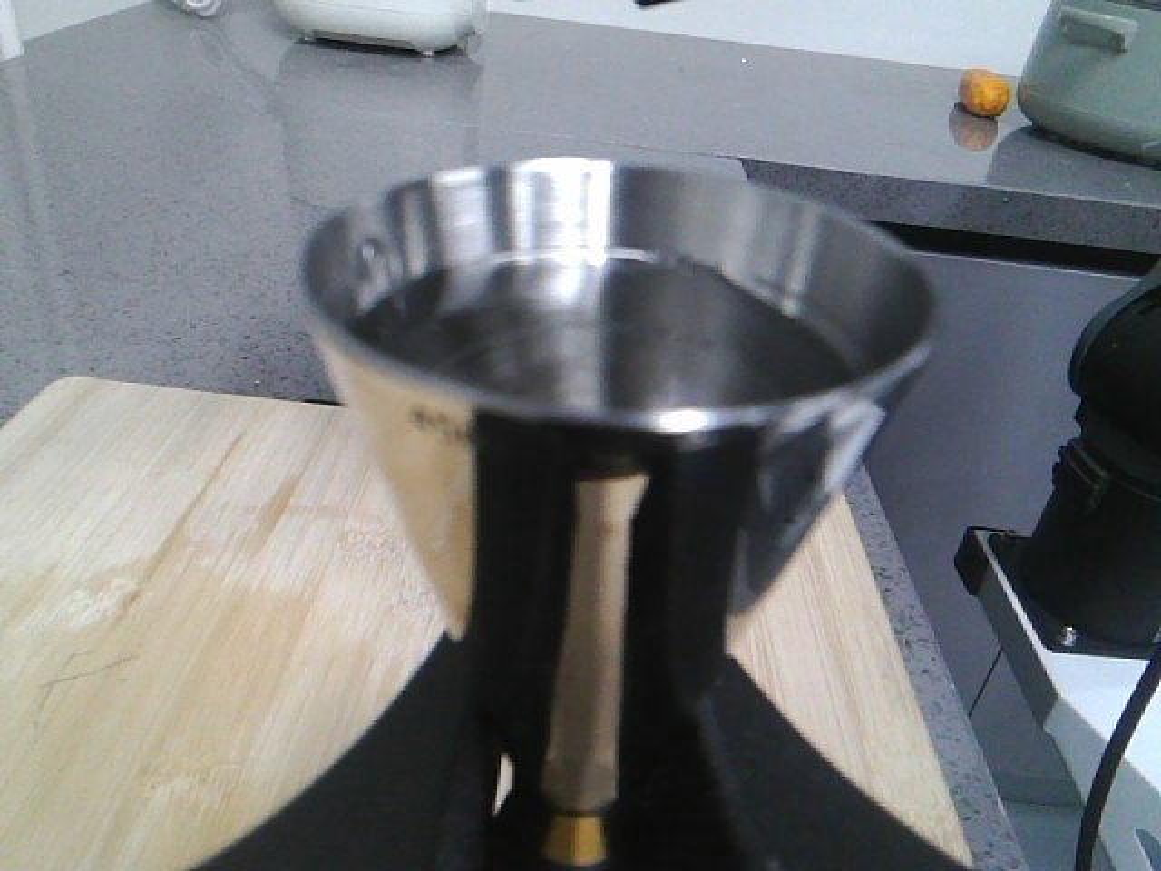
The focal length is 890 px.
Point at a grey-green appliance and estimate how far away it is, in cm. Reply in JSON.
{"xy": [1105, 75], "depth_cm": 83.0}
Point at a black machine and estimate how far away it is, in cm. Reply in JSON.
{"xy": [1116, 490], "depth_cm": 38.1}
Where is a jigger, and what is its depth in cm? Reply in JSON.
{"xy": [617, 365], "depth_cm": 11.3}
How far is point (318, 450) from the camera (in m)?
0.296
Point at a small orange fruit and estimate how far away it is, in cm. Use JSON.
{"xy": [984, 89], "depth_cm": 97.6}
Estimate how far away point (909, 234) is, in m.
0.765
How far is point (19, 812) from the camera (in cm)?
18.2
